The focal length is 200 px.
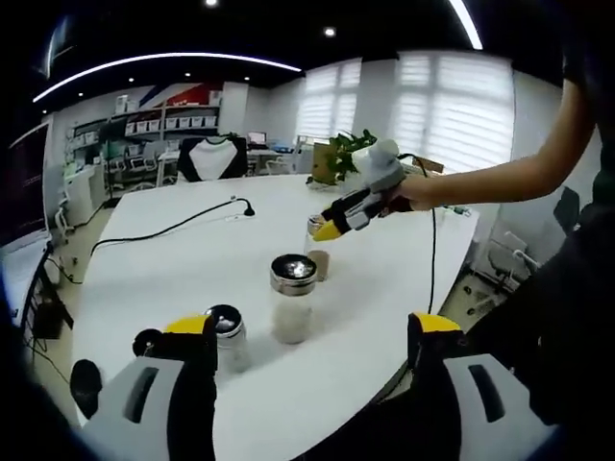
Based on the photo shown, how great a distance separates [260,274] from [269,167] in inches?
95.09

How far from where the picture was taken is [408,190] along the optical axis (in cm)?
28.5

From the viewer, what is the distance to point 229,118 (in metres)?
4.099

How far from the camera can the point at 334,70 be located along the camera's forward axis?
2.861 meters

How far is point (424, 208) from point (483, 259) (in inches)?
86.02

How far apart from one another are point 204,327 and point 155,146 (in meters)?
4.542

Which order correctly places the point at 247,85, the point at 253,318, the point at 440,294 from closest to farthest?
the point at 253,318 → the point at 440,294 → the point at 247,85

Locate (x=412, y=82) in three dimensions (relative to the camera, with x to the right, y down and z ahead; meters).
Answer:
(1.308, -1.941, 1.920)

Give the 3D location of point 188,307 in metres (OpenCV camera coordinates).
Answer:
(-0.206, 0.131, 0.267)

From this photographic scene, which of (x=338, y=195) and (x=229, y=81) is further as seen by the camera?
(x=229, y=81)

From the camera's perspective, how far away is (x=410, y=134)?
85.84 inches

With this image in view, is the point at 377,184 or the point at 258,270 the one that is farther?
the point at 258,270

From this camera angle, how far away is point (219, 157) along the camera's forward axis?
111.0 cm

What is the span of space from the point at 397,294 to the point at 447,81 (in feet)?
8.893

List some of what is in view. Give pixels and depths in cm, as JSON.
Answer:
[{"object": "short jar", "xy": [228, 337], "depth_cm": 16.1}, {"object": "held bottle", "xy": [317, 252], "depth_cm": 37.2}, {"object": "table", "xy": [173, 269], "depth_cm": 34.0}, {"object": "perforated shaker", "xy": [291, 298], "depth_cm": 21.3}]

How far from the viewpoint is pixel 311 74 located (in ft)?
10.932

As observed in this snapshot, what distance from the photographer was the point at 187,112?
3437 mm

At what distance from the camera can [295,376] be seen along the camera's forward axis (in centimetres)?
20.3
